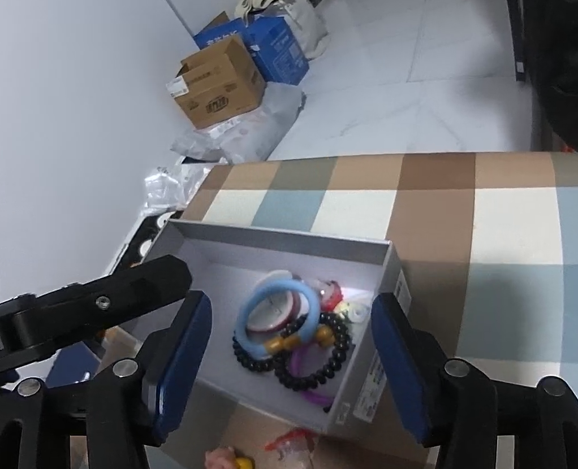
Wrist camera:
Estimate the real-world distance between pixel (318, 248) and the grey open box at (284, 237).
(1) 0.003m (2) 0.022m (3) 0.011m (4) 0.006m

2

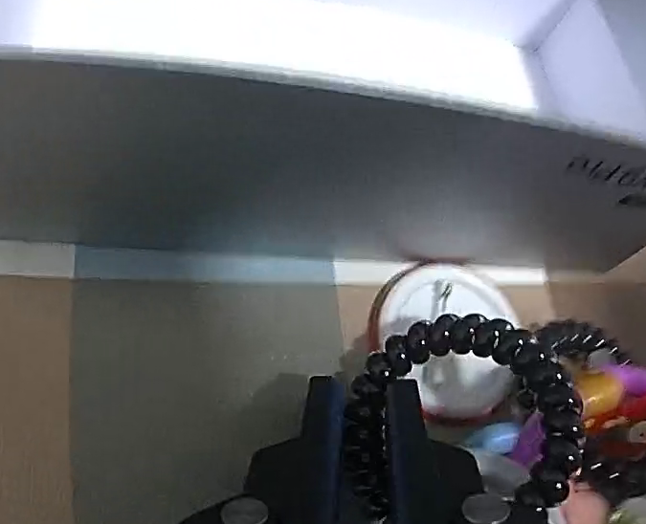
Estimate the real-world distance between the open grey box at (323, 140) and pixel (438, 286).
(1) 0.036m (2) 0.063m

2

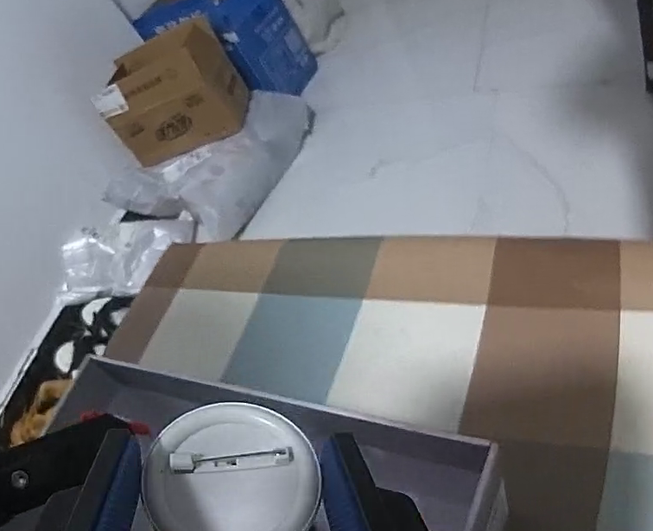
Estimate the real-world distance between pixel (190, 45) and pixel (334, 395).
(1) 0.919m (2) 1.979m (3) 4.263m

1

